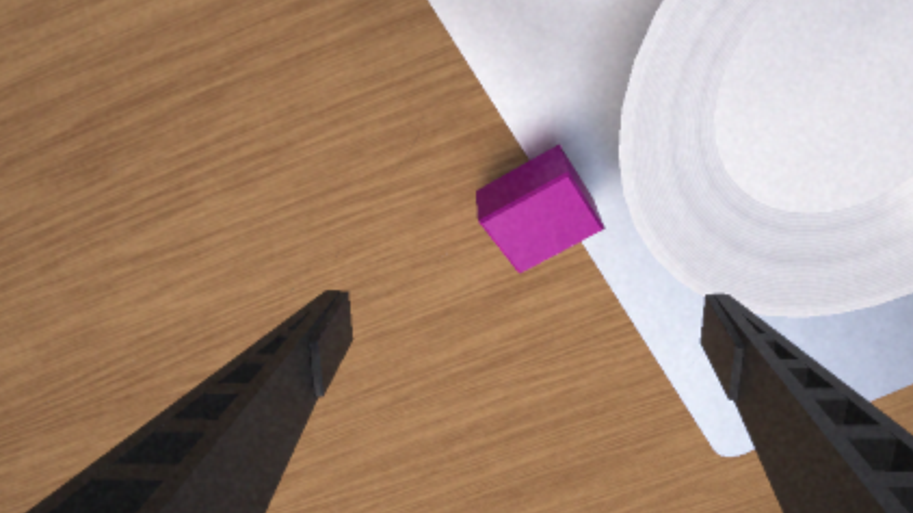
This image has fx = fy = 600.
Report the distance the plate at pixel column 868, row 63 lies ahead of the fingertips along the gripper's heading.
A) 4 inches B) 2 inches C) 3 inches D) 7 inches
C
left/right + up/down from the tool axis to the plate at pixel column 868, row 63
A) right by 5 inches, then down by 2 inches B) left by 5 inches, then down by 2 inches C) right by 5 inches, then up by 2 inches D) left by 5 inches, then up by 2 inches
C
If the gripper were to line up with the spot at column 148, row 336, would it shift left or right?
A) left B) right
A
For a student exercise: find the displacement, in the gripper frame, from the fingertips to the block at pixel column 537, row 211. Report lengths in inches.
Right by 0 inches, then up by 0 inches, then forward by 2 inches
how far in front of the tool tip is the spot at column 148, row 336, along the approach
A) 2 inches B) 3 inches
B
